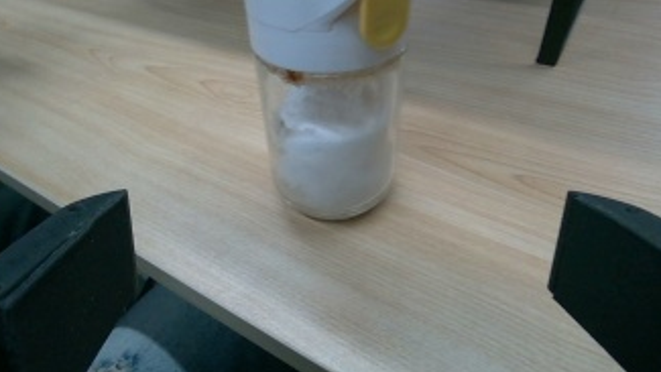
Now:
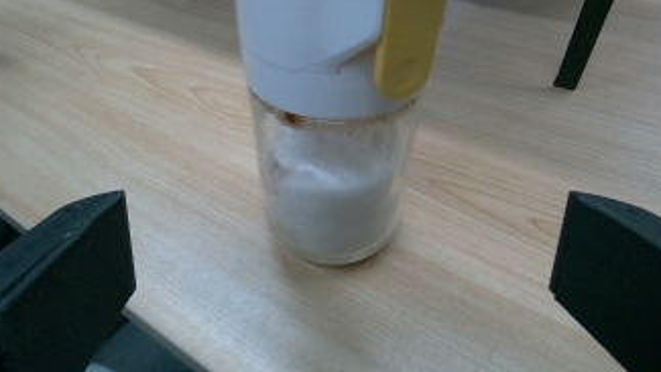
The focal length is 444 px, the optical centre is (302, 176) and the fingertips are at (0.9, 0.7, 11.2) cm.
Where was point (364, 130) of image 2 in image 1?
[356, 85]
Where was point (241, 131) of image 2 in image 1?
[247, 115]
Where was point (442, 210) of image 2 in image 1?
[434, 171]
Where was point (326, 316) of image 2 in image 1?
[332, 262]
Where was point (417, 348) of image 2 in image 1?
[414, 284]
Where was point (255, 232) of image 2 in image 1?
[264, 197]
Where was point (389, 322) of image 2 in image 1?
[388, 264]
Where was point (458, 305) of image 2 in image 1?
[450, 249]
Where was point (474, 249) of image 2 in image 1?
[464, 202]
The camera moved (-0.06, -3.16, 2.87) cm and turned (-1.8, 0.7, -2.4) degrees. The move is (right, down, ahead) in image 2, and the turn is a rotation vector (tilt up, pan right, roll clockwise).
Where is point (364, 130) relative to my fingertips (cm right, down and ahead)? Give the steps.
Match in image 1: (356, 85)
Lens distortion: small
Without the rotation = (356, 85) rotated by (1.8, -0.7, 2.4) degrees = (355, 73)
Parallax in y = 73 − 130 = -57 px
Pixels from centre = 73 − 176 = -103 px
Depth = (focal length × move down − pixels from centre × move ahead) / parallax = (444 × (-3.16) − (-103) × 2.87) / (-57) = (-1403.04 − (-295.61)) / (-57) = -1107.43 / (-57) = 19.4 cm
Right of the camera = (x − centre x) × depth / focal length = (364 − 302) × 19.4 / 444 = 2.7 cm
Down from the camera = (y − centre y) × depth / focal length = (130 − 176) × 19.4 / 444 = -2.0 cm
Offset = (right, down, depth) − fingertips = (2.7, -2.0, 19.4) − (0.9, 0.7, 11.2) = (1.8, -2.7, 8.2) cm
Would the fingertips close on that exact spot? no
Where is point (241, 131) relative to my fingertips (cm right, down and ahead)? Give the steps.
Match in image 1: (247, 115)
Lens distortion: small
Without the rotation = (247, 115) rotated by (1.8, -0.7, 2.4) degrees = (244, 98)
Parallax in y = 98 − 131 = -33 px
Pixels from centre = 98 − 176 = -78 px
Depth = (focal length × move down − pixels from centre × move ahead) / parallax = (444 × (-3.16) − (-78) × 2.87) / (-33) = (-1403.04 − (-223.86)) / (-33) = -1179.18 / (-33) = 35.7 cm
Right of the camera = (x − centre x) × depth / focal length = (241 − 302) × 35.7 / 444 = -4.9 cm
Down from the camera = (y − centre y) × depth / focal length = (131 − 176) × 35.7 / 444 = -3.6 cm
Offset = (right, down, depth) − fingertips = (-4.9, -3.6, 35.7) − (0.9, 0.7, 11.2) = (-5.8, -4.3, 24.5) cm
Would the fingertips close on that exact spot? no
